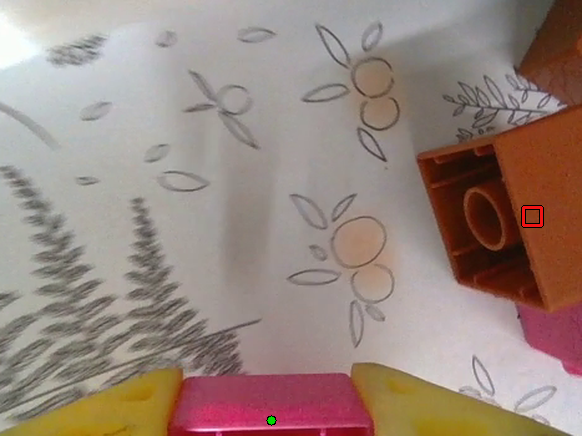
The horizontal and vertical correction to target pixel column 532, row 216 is 4 cm right and 4 cm up.
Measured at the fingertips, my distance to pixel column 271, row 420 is 2 cm.
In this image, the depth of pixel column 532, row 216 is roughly 8 cm.
